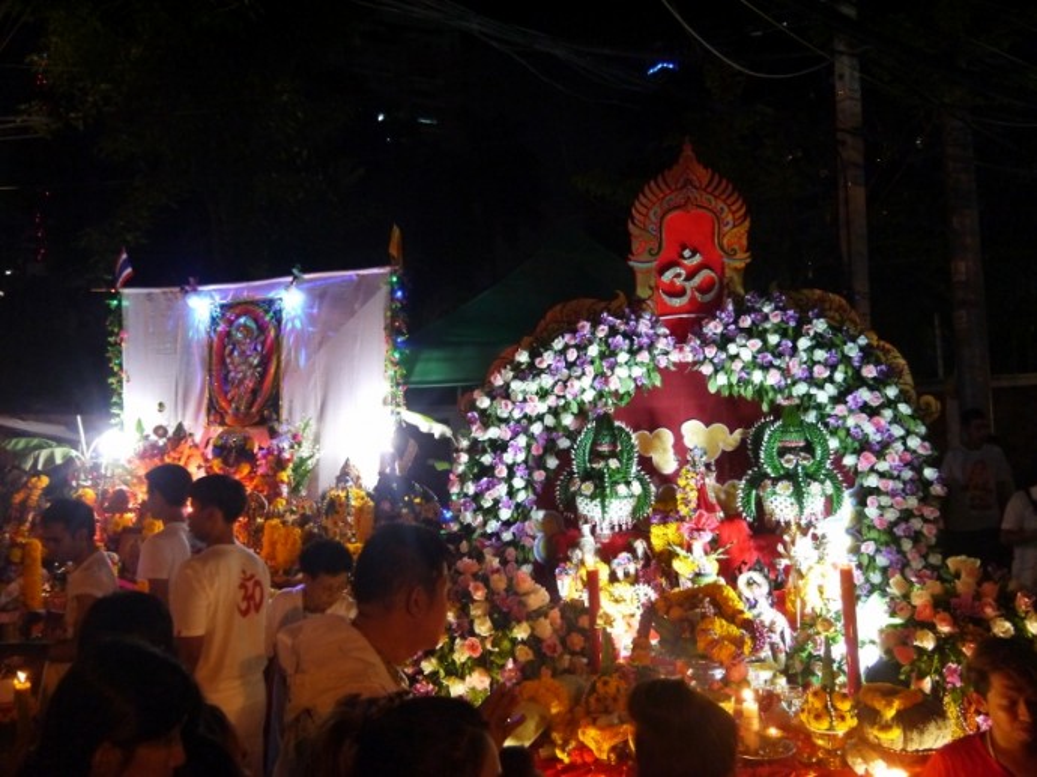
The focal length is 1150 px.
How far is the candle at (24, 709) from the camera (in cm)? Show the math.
Edges: (21, 669), (26, 738)
Actual span ~ 26.4 cm
Span in the image = sqrt((26 - 21)**2 + (738 - 669)**2) = 69 px
Distance = focal length * actual span / span in the image = 1150 * 26.4 / 69 = 440.0 cm
